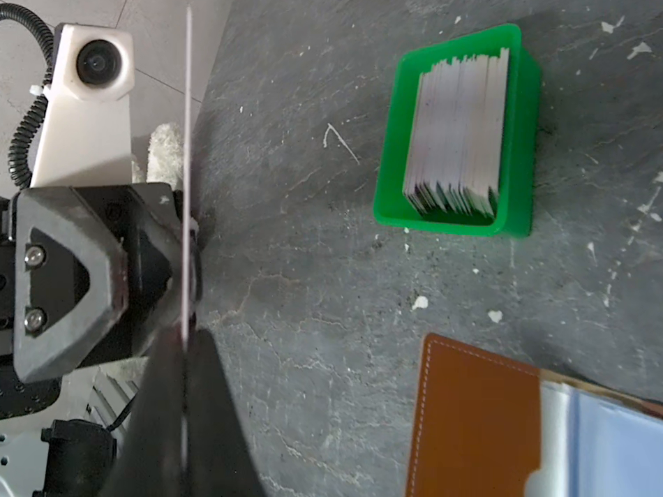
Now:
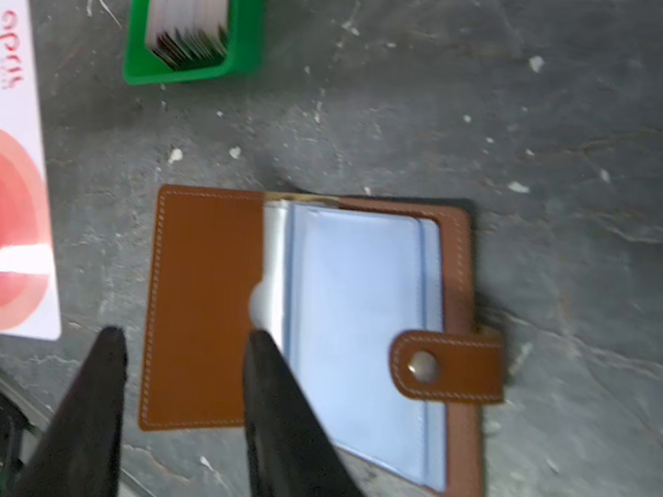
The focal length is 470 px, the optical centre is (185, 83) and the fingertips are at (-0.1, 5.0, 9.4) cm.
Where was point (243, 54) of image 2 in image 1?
[513, 218]
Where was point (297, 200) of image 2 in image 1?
[583, 389]
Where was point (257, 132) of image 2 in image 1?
[525, 301]
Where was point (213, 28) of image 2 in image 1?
[481, 189]
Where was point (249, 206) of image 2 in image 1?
[525, 381]
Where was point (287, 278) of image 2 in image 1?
[573, 475]
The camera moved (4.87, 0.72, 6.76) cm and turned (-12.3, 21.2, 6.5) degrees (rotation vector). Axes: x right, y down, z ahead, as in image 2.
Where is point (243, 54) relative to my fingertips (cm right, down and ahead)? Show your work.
Match in image 1: (513, 218)
Lens distortion: small
With the camera's turn undone = (513, 218) rotated by (12.3, -21.2, -6.5) degrees = (300, 78)
Parallax in x = 300 − 243 = 57 px
Pixels from centre = 300 − 185 = 115 px
Depth = (focal length × move right − pixels from centre × move ahead) ÷ parallax = (470 × 4.87 − 115 × 6.76) ÷ 57 = (2288.9 − 777.4) ÷ 57 = 1511.5 ÷ 57 = 26.5 cm
Right of the camera ≈ 3.2 cm
Down from the camera ≈ -1.5 cm
Offset = (right, down, depth) − fingertips = (3.2, -1.5, 26.5) − (-0.1, 5.0, 9.4) = (3.3, -6.5, 17.1) cm
Between the fingers? no
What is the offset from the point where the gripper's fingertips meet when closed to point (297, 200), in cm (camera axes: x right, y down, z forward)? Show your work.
Match in image 1: (583, 389)
Lens distortion: small
With the camera's turn undone = (583, 389) rotated by (12.3, -21.2, -6.5) degrees = (345, 194)
Parallax in x = 345 − 297 = 48 px
Pixels from centre = 345 − 185 = 160 px
Depth = (focal length × move right − pixels from centre × move ahead) ÷ parallax = (470 × 4.87 − 160 × 6.76) ÷ 48 = (2288.9 − 1081.6) ÷ 48 = 1207.3 ÷ 48 = 25.2 cm
Right of the camera ≈ 6.0 cm
Down from the camera ≈ 5.9 cm
Offset = (right, down, depth) − fingertips = (6.0, 5.9, 25.2) − (-0.1, 5.0, 9.4) = (6.1, 0.9, 15.8) cm
Between the fingers? no
